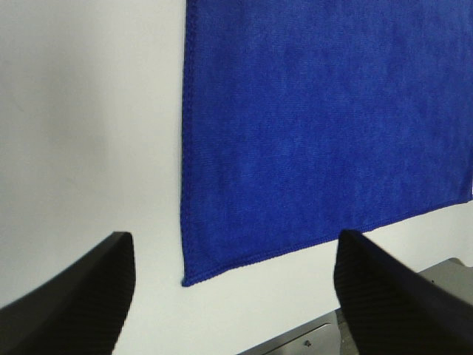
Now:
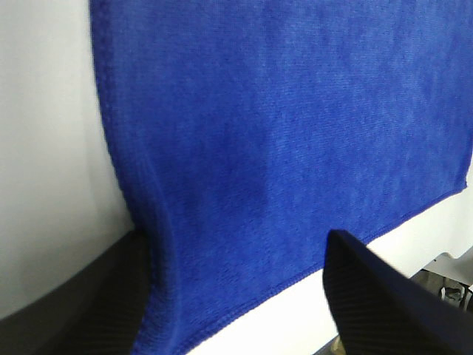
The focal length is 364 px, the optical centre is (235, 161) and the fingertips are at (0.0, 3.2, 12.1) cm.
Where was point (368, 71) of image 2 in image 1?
[365, 94]
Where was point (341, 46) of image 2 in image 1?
[342, 76]
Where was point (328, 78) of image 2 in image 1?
[332, 98]
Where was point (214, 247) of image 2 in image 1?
[250, 205]
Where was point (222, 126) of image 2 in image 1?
[257, 125]
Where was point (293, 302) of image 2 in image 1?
[309, 261]
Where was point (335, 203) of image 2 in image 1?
[342, 191]
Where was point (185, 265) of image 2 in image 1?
[231, 214]
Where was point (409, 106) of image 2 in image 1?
[405, 123]
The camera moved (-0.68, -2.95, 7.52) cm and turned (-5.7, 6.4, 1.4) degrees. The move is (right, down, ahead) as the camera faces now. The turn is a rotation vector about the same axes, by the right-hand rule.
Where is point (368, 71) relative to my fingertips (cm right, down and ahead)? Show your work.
Match in image 1: (365, 94)
Lens distortion: small
Without the rotation = (365, 94) rotated by (5.7, -6.4, -1.4) degrees = (321, 56)
Parallax in x = 321 - 368 = -47 px
Pixels from centre = 321 - 235 = 86 px
Depth = (focal length × move right - pixels from centre × move ahead) / parallax = (364 × (-0.68) - 86 × 7.52) / (-47) = (-247.52 - 646.72) / (-47) = -894.24 / (-47) = 19.0 cm
Right of the camera = (x - centre x) × depth / focal length = (368 - 235) × 19.0 / 364 = 6.9 cm
Down from the camera = (y - centre y) × depth / focal length = (71 - 161) × 19.0 / 364 = -4.7 cm
Offset = (right, down, depth) - fingertips = (6.9, -4.7, 19.0) - (0.0, 3.2, 12.1) = (6.9, -7.9, 6.9) cm
Between the fingers? no
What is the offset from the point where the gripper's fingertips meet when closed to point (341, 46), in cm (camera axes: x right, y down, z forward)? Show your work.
Match in image 1: (342, 76)
Lens distortion: small
Without the rotation = (342, 76) rotated by (5.7, -6.4, -1.4) degrees = (299, 37)
Parallax in x = 299 - 341 = -42 px
Pixels from centre = 299 - 235 = 64 px
Depth = (focal length × move right - pixels from centre × move ahead) / parallax = (364 × (-0.68) - 64 × 7.52) / (-42) = (-247.52 - 481.28) / (-42) = -728.8 / (-42) = 17.4 cm
Right of the camera = (x - centre x) × depth / focal length = (341 - 235) × 17.4 / 364 = 5.1 cm
Down from the camera = (y - centre y) × depth / focal length = (46 - 161) × 17.4 / 364 = -5.5 cm
Offset = (right, down, depth) - fingertips = (5.1, -5.5, 17.4) - (0.0, 3.2, 12.1) = (5.1, -8.7, 5.3) cm
Between the fingers? no
